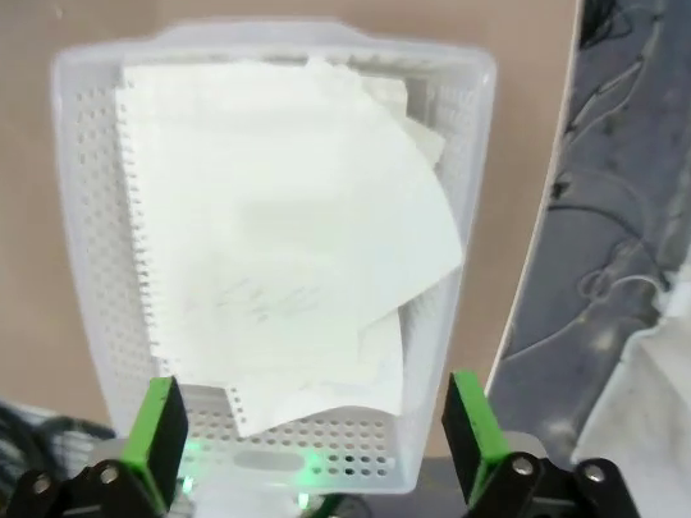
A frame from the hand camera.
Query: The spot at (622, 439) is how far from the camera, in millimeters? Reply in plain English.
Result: The spot at (622, 439) has a depth from the camera of 1254 millimeters.
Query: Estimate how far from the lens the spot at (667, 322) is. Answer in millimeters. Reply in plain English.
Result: In this image, the depth of the spot at (667, 322) is roughly 1205 millimeters.
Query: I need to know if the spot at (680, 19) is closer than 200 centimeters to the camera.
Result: Yes.
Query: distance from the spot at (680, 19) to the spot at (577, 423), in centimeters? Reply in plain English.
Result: The spot at (577, 423) lies at a distance from the spot at (680, 19) of about 144.4 centimeters.
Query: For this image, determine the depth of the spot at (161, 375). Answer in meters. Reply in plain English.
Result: The spot at (161, 375) sits 0.341 meters from the camera.
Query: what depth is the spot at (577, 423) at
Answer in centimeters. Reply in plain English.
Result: Looking through the camera, the spot at (577, 423) is about 153.9 centimeters away.
